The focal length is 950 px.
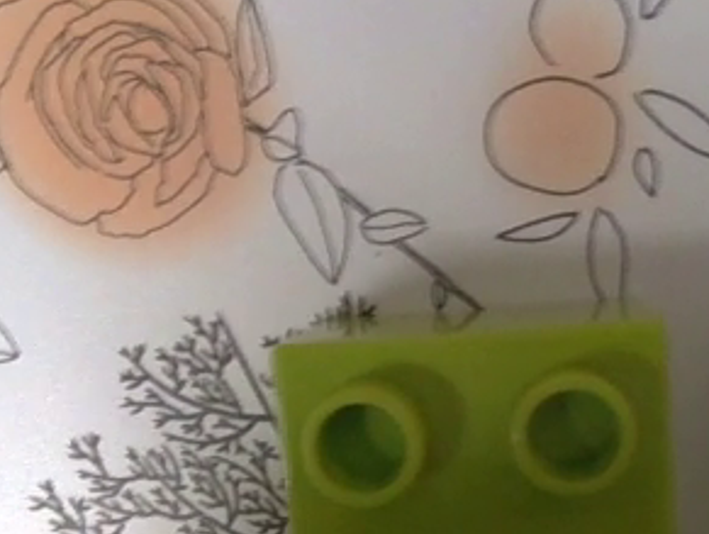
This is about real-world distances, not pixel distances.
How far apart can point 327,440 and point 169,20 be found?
0.045 meters

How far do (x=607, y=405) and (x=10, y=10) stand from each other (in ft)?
0.226

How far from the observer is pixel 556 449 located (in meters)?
0.072

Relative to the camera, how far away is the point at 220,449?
0.098 metres

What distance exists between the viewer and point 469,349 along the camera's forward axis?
0.074 meters

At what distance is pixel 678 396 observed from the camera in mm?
89

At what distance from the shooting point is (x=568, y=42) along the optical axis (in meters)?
0.090

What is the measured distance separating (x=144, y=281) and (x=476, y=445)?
0.041m

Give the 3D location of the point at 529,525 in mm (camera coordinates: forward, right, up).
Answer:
(73, 14, -21)

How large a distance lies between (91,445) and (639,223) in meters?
0.060

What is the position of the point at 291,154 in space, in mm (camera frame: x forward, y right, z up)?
(95, -6, 11)

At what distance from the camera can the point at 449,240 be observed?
93 mm

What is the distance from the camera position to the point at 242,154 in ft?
0.315

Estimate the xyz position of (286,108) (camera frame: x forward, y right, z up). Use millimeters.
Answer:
(95, -6, 15)

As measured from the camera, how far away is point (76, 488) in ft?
0.333

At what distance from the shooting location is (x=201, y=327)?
98 mm

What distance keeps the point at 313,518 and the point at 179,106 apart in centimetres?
4.3

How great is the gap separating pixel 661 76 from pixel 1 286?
0.225ft
